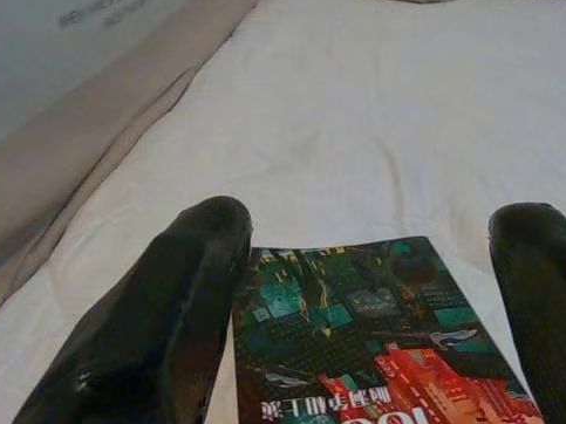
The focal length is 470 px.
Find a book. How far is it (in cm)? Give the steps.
Location: (368, 362)
Edge pixels: (234, 349), (497, 349)
Apparent size = 497 − 234 = 263 px
True size ≈ 14.7 cm
Depth = focal length × true size / apparent size = 470 × 14.7 / 263 = 26.3 cm
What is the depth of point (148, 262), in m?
0.07
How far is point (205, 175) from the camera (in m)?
0.44
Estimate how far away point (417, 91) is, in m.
0.60
